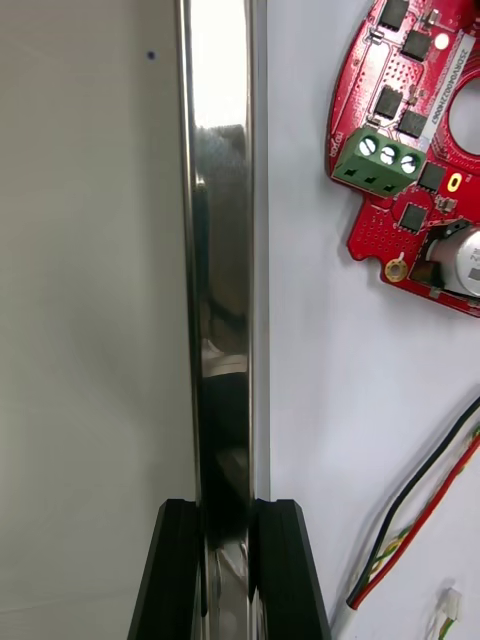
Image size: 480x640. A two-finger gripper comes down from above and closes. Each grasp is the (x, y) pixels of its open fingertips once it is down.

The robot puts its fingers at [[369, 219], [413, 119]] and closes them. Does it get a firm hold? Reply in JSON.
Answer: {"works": true}

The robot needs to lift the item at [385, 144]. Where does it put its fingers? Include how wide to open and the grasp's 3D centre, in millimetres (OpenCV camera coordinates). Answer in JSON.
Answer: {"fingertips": [[351, 219], [400, 104]], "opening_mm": 36, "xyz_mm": [44, -48, 121]}

